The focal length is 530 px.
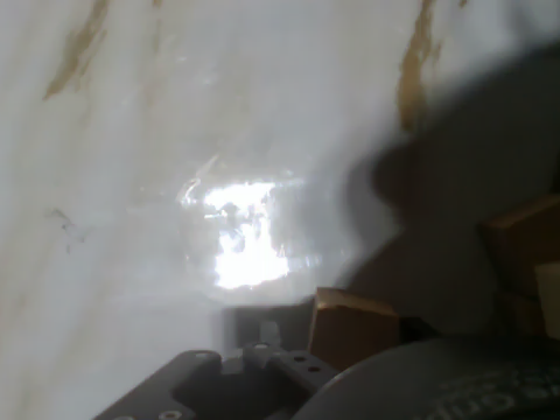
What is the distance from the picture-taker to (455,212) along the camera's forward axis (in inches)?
8.89

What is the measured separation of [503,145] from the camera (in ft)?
0.74

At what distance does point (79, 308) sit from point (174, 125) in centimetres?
9.2

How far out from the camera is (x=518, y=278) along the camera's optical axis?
0.20 metres

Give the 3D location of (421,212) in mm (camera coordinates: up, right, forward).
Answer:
(-1, 60, 226)

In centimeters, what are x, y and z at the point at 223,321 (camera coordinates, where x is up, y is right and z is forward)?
(-4.9, -2.5, 22.9)

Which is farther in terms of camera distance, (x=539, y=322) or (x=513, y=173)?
(x=513, y=173)

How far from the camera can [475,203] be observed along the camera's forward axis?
0.23 meters

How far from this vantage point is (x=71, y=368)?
23.1 centimetres

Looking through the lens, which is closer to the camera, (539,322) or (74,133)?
(539,322)

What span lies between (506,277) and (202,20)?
0.16 metres

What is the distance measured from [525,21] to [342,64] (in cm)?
7.6

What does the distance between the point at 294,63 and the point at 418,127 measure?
0.06m

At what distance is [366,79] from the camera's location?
0.740 feet

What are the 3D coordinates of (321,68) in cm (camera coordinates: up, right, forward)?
(6.0, 1.8, 22.6)

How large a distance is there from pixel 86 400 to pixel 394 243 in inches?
5.99

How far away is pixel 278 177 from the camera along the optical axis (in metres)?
0.23

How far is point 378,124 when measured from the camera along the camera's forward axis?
22.6cm

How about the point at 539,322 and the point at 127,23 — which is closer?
the point at 539,322

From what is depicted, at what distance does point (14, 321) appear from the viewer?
23.2 cm
